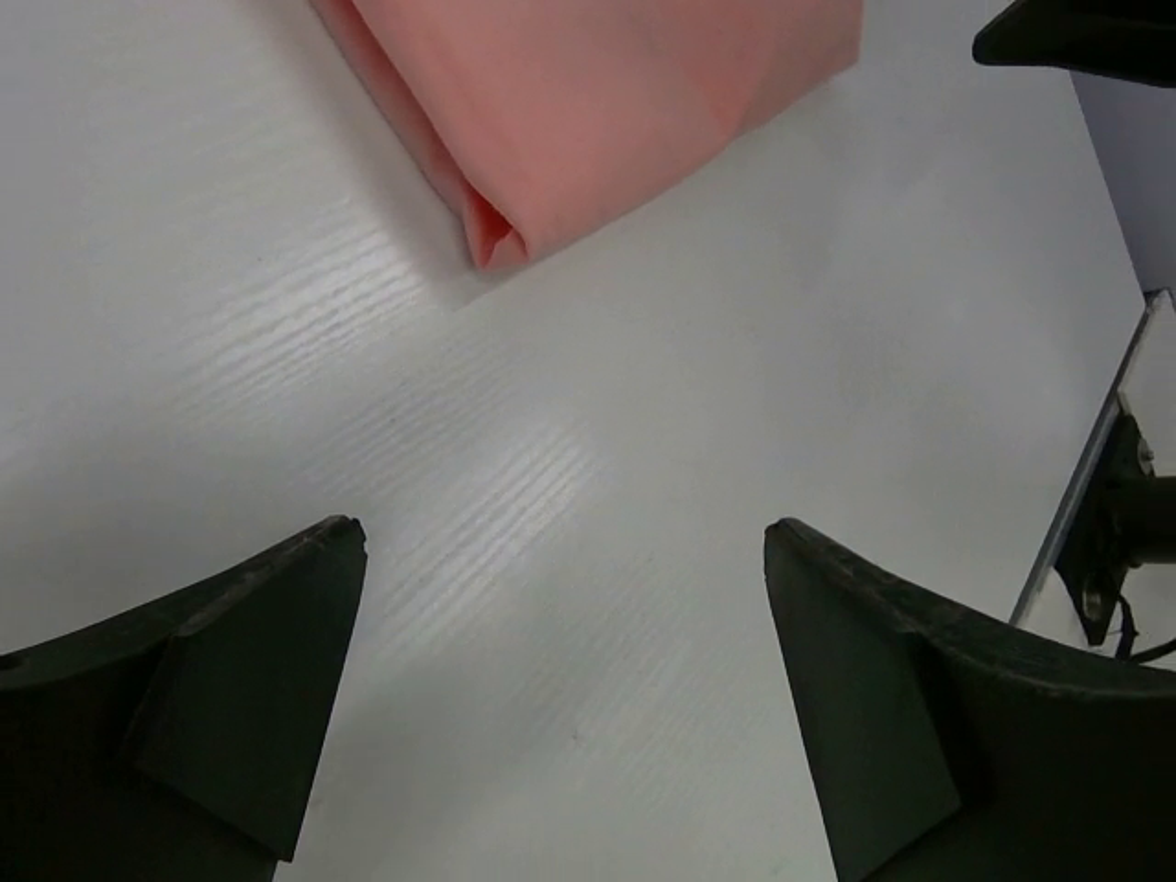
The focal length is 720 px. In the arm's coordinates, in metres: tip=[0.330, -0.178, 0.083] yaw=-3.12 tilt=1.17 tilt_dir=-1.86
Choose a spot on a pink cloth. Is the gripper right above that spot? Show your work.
Pink cloth: at (548, 114)
Spot straight below the gripper: (429, 544)
Gap right in the image ≈ 0.019 m
Gap up in the image ≈ 0.126 m
Image right, in the arm's axes = (cos(yaw), sin(yaw)) = (cos(-3.12), sin(-3.12)) = (-1.000, -0.022)
Image up, in the arm's axes = (-sin(yaw), cos(yaw)) = (0.022, -1.000)
Move = gap right × image right + gap up × image up = 0.019 × (-1.000, -0.022) + 0.126 × (0.022, -1.000) = (-0.016, -0.126) m
New position = tip + move = (0.330, -0.178) + (-0.016, -0.126) = (0.314, -0.304) m
Length of the move = √((-0.016)² + (-0.126)²) = 0.127 m
Lined up (within 0.02 m)? 0.127 ≥ 0.02, so no
